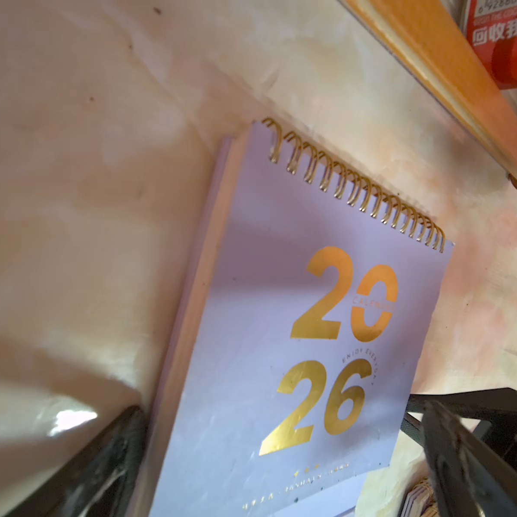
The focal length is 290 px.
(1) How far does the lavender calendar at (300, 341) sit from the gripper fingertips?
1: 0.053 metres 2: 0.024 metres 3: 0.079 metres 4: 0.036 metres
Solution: 4
